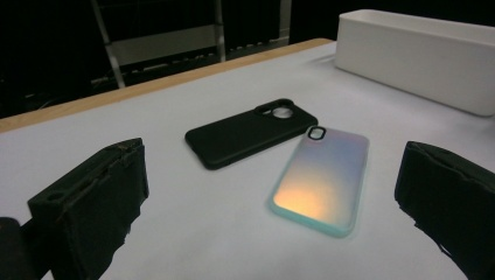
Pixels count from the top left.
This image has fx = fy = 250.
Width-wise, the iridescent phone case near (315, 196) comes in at 7.4 centimeters.
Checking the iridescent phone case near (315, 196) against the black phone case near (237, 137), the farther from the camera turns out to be the black phone case.
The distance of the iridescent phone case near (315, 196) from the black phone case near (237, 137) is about 11.8 centimeters.
